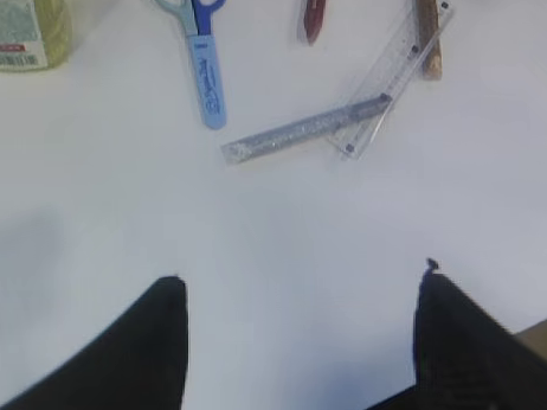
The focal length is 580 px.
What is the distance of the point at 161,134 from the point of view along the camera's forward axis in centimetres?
39.5

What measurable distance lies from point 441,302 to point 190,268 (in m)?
0.289

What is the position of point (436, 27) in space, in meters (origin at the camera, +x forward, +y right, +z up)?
(0.446, 0.128, 0.139)

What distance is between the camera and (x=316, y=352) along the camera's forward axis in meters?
0.386

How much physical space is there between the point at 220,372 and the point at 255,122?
0.550ft

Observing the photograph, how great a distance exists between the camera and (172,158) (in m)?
0.393

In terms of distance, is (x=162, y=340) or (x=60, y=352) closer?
(x=162, y=340)

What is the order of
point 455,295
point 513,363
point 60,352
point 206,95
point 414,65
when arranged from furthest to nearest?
point 414,65
point 206,95
point 60,352
point 455,295
point 513,363

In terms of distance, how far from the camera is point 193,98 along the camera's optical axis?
405mm

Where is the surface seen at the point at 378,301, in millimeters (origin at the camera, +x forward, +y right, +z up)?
(402, 72, -66)

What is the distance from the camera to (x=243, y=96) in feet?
1.356

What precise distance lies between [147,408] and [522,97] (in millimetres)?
446

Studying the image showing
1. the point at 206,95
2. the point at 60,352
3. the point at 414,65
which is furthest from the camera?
the point at 414,65

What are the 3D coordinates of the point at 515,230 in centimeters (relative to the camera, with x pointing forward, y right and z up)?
(43.6, 18.2, -1.9)

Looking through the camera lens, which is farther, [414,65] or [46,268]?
[414,65]

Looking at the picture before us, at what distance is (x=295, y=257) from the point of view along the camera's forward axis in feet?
1.299

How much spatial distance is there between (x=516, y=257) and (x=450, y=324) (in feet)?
1.203

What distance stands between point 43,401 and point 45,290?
0.994 ft

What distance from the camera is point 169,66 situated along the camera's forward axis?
0.407 metres

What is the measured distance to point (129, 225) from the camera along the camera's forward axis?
0.378 metres

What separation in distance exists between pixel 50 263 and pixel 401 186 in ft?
0.794

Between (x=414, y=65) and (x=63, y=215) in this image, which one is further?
(x=414, y=65)

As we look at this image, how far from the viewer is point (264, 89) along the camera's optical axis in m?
0.418
